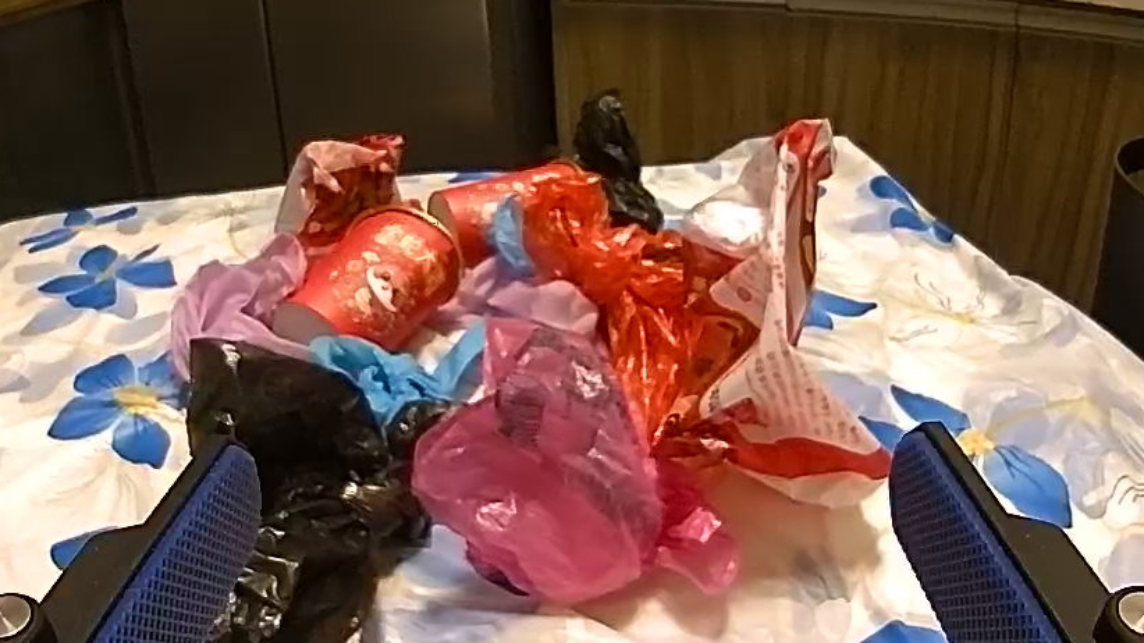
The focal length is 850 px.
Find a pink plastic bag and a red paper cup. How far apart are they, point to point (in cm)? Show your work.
Pink plastic bag: at (543, 475), depth ≈ 25.5 cm
Red paper cup: at (373, 287), depth ≈ 38.4 cm
Gap in the image plane ≈ 9.6 cm
Depth gap = 38.4 - 25.5 = 12.9 cm
Straight-line distance = √(gap in the image plane² + depth gap²) = √(9.6² + 12.9²) = 16.1 cm
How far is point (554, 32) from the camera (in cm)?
113.5
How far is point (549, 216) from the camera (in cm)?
39.5
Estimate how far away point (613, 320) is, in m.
0.373
